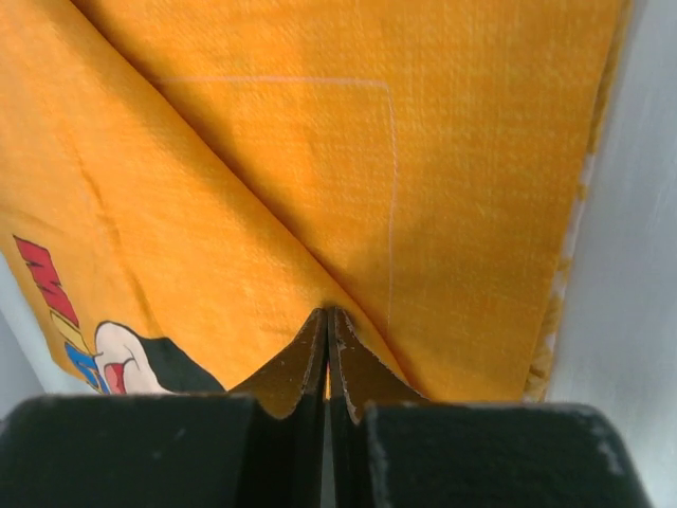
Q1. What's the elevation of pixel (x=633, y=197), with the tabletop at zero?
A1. Roughly 0.0 centimetres

